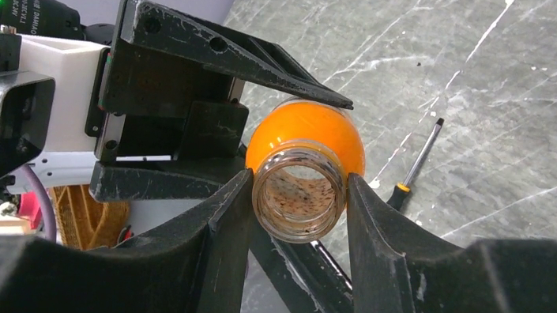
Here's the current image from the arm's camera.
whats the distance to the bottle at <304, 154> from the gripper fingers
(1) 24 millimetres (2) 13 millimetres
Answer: 2
